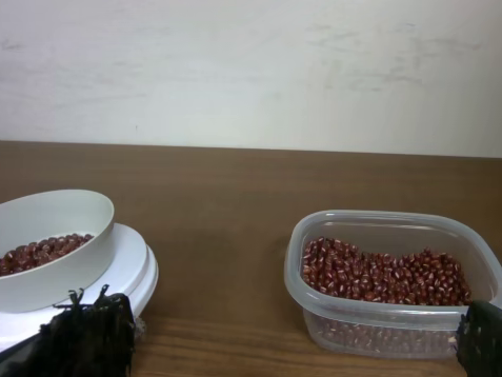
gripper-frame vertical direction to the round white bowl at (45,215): Down
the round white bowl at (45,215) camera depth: 12.6 inches
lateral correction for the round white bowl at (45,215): Left: 9.6 inches
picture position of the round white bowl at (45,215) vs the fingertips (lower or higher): Higher
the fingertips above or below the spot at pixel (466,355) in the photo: Above
